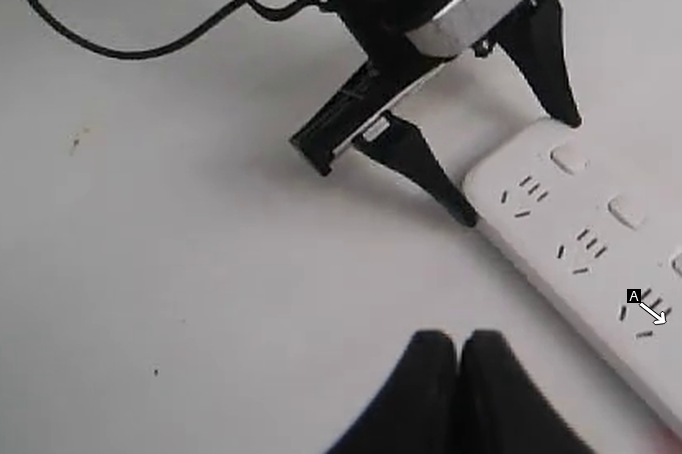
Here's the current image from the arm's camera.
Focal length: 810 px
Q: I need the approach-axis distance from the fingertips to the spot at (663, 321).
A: Around 0.229 meters to go.
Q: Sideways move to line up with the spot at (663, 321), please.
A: Something like 0.100 meters to the right.
